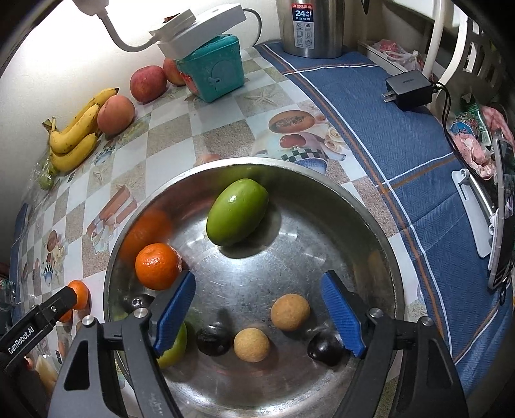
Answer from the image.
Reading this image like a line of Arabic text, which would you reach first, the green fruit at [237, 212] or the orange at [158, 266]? the green fruit
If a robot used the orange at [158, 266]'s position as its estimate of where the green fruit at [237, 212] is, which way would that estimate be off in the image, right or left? left
